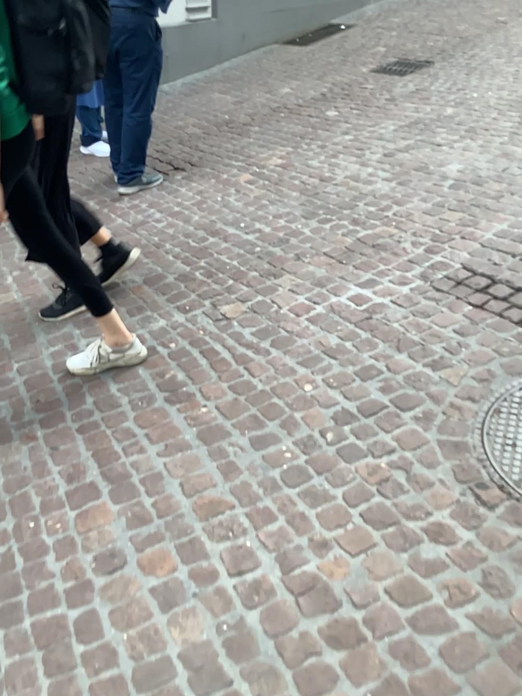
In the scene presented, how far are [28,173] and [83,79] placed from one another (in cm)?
32

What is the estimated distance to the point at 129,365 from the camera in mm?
2779

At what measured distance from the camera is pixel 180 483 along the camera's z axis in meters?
2.22

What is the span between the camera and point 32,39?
207 centimetres

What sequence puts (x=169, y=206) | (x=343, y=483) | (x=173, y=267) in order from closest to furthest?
1. (x=343, y=483)
2. (x=173, y=267)
3. (x=169, y=206)

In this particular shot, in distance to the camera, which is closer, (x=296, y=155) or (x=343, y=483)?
(x=343, y=483)

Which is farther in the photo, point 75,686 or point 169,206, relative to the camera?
point 169,206

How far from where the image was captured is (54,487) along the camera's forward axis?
2.27 m

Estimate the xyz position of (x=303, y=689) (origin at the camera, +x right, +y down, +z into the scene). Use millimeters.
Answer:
(89, 717, 1596)

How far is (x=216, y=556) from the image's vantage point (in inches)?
76.8

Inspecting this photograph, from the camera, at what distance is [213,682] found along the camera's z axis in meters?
1.63

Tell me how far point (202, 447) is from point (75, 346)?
2.66ft

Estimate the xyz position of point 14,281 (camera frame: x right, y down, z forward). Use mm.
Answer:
(-1114, -300, 3503)

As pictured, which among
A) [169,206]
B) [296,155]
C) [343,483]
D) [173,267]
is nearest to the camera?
[343,483]

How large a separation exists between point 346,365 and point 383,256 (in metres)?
0.90

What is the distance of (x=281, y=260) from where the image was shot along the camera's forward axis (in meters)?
3.49

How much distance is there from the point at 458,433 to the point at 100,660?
1.20 metres

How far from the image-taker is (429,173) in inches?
167

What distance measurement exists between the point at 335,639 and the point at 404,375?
109 cm

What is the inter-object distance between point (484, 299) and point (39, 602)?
195cm

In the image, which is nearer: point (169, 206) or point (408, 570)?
point (408, 570)

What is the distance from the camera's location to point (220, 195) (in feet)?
14.3

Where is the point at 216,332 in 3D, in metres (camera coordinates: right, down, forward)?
(-0.17, -0.06, 2.98)
